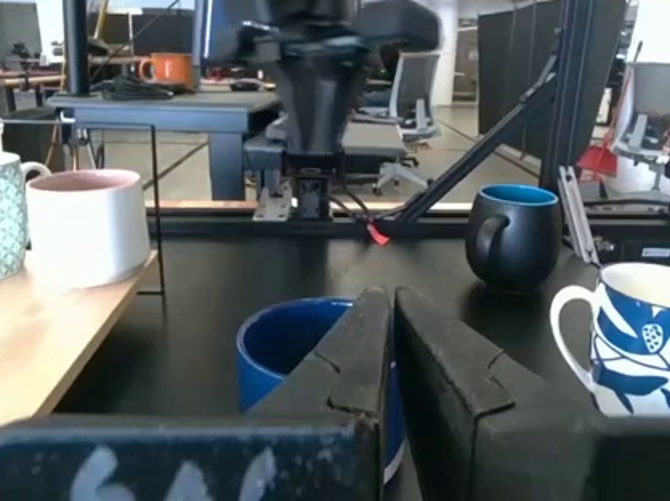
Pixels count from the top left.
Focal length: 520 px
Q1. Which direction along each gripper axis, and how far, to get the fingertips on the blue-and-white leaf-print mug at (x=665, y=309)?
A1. It's 185 millimetres right, 104 millimetres down and 179 millimetres forward in the gripper's frame.

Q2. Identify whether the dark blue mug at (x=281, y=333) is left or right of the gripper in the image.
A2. Looks like left.

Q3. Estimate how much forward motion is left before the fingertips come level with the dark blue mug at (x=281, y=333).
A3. That'd be 205 millimetres.

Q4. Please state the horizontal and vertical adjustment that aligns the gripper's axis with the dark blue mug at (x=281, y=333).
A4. The in-plane displacement from the gripper axis to the dark blue mug at (x=281, y=333) amounts to 53 millimetres left and 137 millimetres down.

